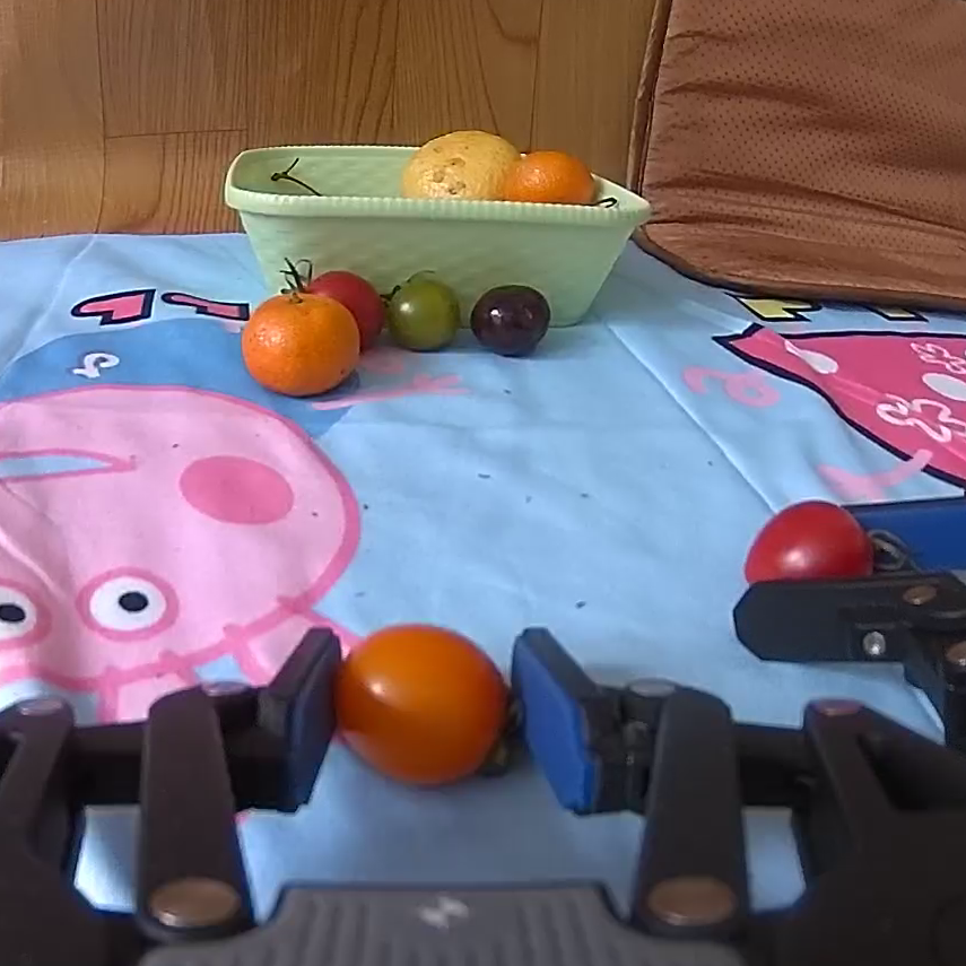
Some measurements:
[request] Planning a pinch grasp: is the green tomato seen at x=424, y=312 narrower than the 1 centimetre finger gap? Format: JSON
[reply] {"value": false}
[request] Planning a pinch grasp: is the orange tomato seen at x=418, y=701 narrower than the 6.4 centimetres finger gap? Format: JSON
[reply] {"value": true}
[request] Planning a pinch grasp: is the tangerine seen at x=298, y=344 narrower than the 1.9 centimetres finger gap? Format: JSON
[reply] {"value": false}
[request] Depth-wise, the orange tomato seen at x=418, y=701 or the green tomato seen at x=424, y=312: which comes first? Format: JSON
[reply] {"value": "orange tomato"}
[request] As seen in the photo, which lies farther from the camera: the yellow fruit seen at x=462, y=165 or the tangerine seen at x=298, y=344? Format: JSON
[reply] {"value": "yellow fruit"}
[request] I'd like the distance from the camera to the green basket seen at x=355, y=220. Give it in cm. Format: JSON
[reply] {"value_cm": 29}
